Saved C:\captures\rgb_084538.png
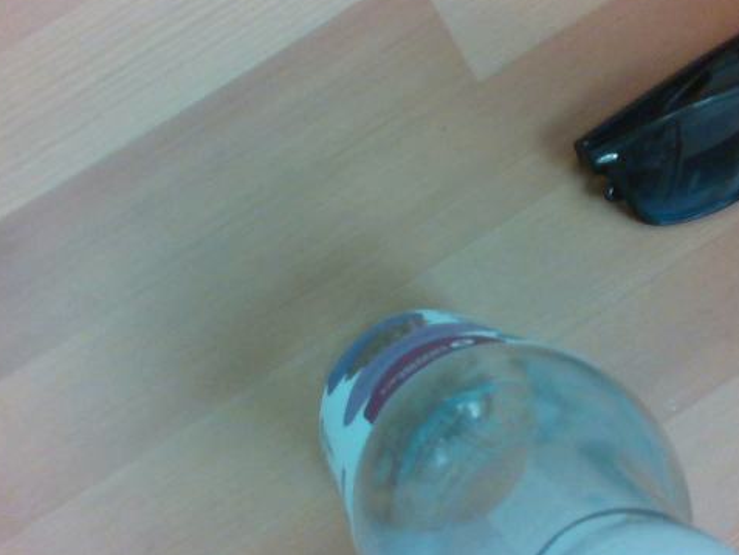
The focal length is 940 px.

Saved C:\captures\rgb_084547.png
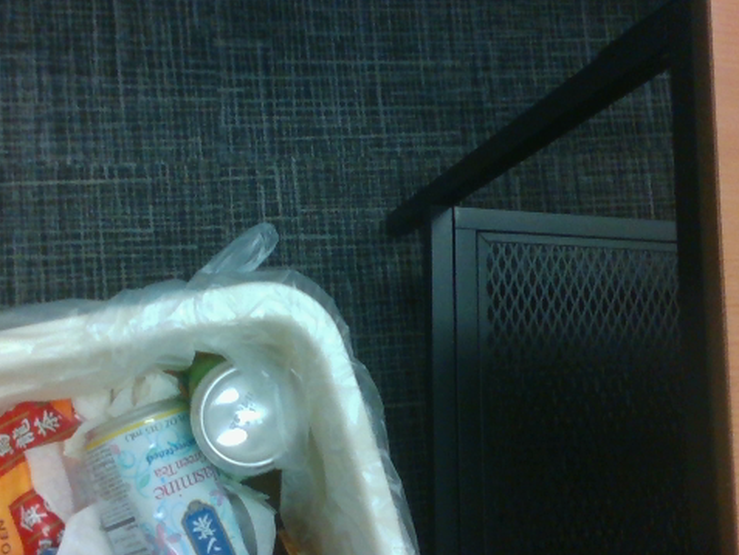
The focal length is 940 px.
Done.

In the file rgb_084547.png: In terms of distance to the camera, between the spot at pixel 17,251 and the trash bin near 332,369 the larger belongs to the spot at pixel 17,251.
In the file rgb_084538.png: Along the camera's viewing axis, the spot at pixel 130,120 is 31 centimeters out.
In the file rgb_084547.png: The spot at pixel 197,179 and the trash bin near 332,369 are 32 centimeters apart.
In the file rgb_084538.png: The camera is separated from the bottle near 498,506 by 17 centimeters.
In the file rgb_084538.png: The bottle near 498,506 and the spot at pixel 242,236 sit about 17 centimeters from each other.
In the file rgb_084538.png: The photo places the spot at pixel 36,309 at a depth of 31 centimeters.
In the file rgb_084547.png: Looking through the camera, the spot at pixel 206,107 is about 76 centimeters away.
